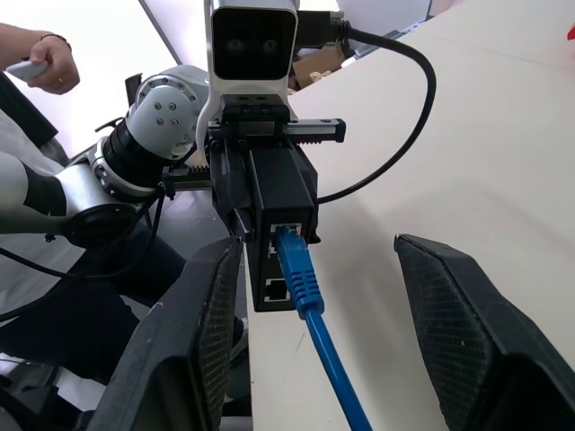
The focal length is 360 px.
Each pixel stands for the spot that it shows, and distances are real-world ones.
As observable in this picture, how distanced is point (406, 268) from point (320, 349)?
33 mm

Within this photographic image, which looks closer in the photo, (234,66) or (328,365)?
(328,365)

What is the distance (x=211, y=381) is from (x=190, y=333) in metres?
0.012

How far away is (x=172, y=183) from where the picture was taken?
21.1 centimetres

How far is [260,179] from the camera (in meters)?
0.143

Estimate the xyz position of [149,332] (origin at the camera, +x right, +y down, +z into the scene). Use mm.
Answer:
(-24, 21, 63)

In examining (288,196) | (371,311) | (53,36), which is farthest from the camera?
(53,36)

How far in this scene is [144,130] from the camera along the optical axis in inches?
11.16

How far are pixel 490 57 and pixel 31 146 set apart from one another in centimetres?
78.2

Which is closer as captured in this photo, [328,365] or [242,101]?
[328,365]

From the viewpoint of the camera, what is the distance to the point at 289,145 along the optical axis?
17.9 cm

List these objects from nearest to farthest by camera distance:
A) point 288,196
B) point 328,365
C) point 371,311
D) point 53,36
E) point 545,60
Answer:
point 328,365 < point 288,196 < point 371,311 < point 545,60 < point 53,36

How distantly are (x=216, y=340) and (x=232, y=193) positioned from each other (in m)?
0.085

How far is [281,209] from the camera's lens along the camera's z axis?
131mm

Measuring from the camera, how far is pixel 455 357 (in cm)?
6.9

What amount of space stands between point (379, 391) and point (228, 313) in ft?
0.542

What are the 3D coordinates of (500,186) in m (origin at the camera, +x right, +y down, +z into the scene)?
(0.173, -0.023, 0.280)

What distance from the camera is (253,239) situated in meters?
0.140

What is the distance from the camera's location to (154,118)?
0.911ft

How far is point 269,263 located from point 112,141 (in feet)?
0.731

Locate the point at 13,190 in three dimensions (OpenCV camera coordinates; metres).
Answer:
(-0.195, -0.018, 0.254)

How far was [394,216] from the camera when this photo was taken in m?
0.307

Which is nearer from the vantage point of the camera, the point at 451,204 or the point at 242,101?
the point at 242,101
